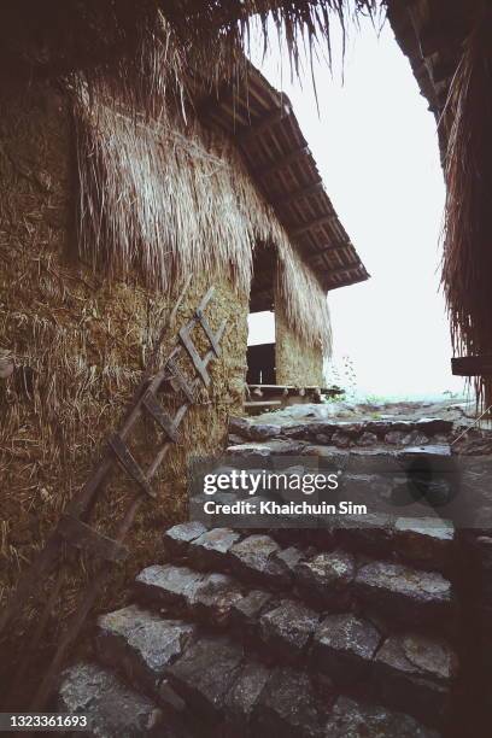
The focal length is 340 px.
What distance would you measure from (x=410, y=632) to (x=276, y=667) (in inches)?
25.6

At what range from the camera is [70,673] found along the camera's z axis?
185cm

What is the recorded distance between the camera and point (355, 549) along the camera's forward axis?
6.29 feet

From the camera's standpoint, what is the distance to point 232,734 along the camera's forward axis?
1450 millimetres

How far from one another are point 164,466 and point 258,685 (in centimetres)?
153

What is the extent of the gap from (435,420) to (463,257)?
1.51 metres

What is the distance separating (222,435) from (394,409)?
2.05 metres

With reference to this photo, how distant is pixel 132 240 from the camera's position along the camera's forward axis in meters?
2.54

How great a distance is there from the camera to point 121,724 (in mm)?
1566

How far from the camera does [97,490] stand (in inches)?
81.7

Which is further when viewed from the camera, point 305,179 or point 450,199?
point 305,179

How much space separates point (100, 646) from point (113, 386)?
1.56 m

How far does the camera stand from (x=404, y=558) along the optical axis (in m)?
1.75

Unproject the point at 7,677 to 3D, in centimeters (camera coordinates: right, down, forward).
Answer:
(-130, 168, 184)

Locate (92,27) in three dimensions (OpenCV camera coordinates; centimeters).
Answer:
(-77, -172, 169)

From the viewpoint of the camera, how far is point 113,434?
2.14 m

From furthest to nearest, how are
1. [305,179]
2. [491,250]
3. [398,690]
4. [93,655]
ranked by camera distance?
[305,179]
[93,655]
[491,250]
[398,690]

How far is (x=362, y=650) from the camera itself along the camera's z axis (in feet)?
4.73

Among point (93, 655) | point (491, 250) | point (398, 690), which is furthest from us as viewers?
point (93, 655)

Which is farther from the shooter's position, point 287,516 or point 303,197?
point 303,197

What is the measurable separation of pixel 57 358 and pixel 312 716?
220cm

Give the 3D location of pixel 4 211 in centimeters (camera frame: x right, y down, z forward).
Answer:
(-138, -90, 192)
